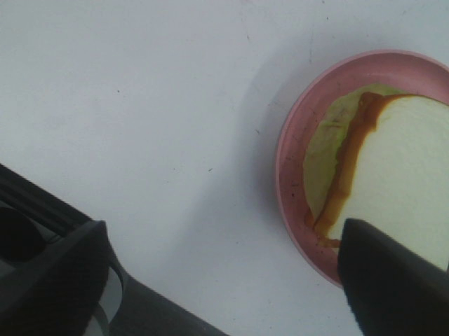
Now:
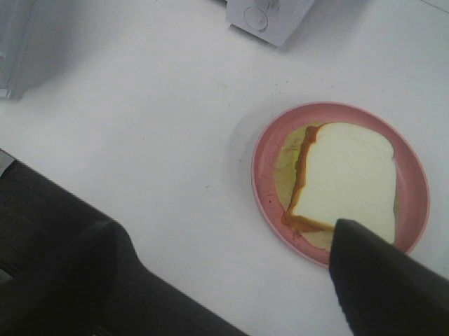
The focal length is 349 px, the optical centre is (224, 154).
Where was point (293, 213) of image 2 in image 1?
[328, 235]
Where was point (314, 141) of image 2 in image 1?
[373, 127]
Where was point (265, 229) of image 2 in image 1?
[282, 229]
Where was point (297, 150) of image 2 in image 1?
[342, 129]
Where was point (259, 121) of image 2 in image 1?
[292, 69]
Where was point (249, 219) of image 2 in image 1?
[263, 215]
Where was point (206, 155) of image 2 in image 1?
[211, 122]
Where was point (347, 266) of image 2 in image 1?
on the gripper
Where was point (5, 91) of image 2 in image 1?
out of view
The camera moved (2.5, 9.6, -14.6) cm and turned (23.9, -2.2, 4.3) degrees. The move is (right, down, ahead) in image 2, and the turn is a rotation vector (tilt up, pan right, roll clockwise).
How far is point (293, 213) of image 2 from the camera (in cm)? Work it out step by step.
Match in image 1: (328, 235)
Lens distortion: small
With the camera's turn undone = (328, 235) rotated by (-23.9, 2.2, -4.3) degrees = (381, 408)
Parallax in y = 408 - 213 = 195 px
Pixels from centre = 408 - 154 = 254 px
Depth = (focal length × move down - pixels from centre × move ahead) / parallax = (349 × 9.6 - 254 × (-14.6)) / 195 = (3350.4 - (-3708.4)) / 195 = 7058.8 / 195 = 36.2 cm
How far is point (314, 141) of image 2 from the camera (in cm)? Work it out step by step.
Match in image 1: (373, 127)
Lens distortion: small
With the camera's turn undone = (373, 127) rotated by (-23.9, 2.2, -4.3) degrees = (400, 265)
Parallax in y = 265 - 141 = 124 px
Pixels from centre = 265 - 154 = 111 px
Depth = (focal length × move down - pixels from centre × move ahead) / parallax = (349 × 9.6 - 111 × (-14.6)) / 124 = (3350.4 - (-1620.6)) / 124 = 4971 / 124 = 40.1 cm
